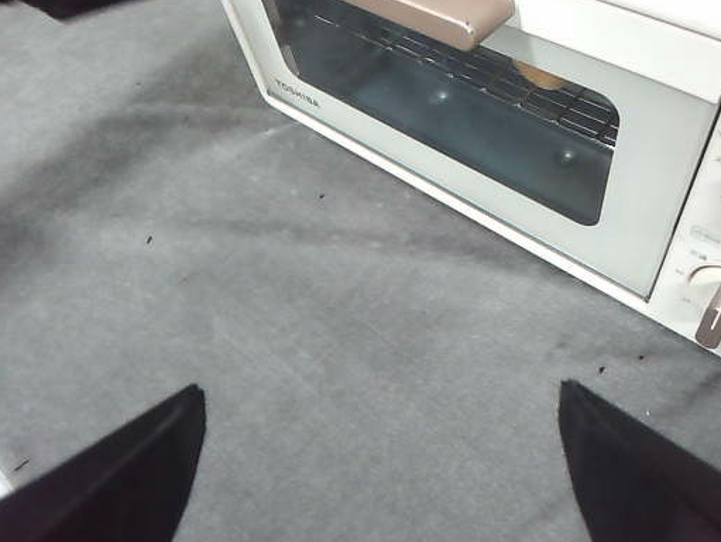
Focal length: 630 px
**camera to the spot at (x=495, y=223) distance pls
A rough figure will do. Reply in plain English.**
The spot at (x=495, y=223) is at a depth of 38 cm.

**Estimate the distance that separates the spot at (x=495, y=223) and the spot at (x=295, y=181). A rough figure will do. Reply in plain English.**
The 3D distance between the spot at (x=495, y=223) and the spot at (x=295, y=181) comes to 16 cm.

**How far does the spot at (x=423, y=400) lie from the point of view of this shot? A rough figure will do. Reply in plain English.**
Along the camera's viewing axis, the spot at (x=423, y=400) is 36 cm out.

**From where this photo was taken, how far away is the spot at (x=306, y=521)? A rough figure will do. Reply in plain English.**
The spot at (x=306, y=521) has a depth from the camera of 33 cm.

